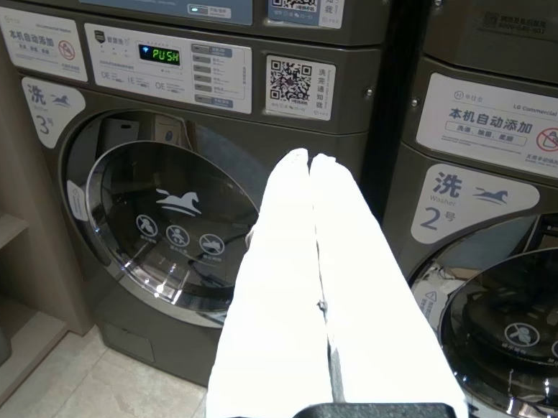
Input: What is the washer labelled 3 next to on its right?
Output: The washer labelled 3 is next to the washer labelled 2.
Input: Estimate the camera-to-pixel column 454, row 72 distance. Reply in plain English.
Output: 59 cm, roughly.
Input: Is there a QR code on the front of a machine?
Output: Yes, there is.
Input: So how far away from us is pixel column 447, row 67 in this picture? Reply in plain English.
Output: That's 59 cm.
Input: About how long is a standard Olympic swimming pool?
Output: 50 metres
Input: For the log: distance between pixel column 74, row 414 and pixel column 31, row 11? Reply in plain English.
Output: About 100 cm apart.
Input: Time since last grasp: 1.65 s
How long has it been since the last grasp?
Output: 1.65 s
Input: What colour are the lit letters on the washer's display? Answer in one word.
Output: Green
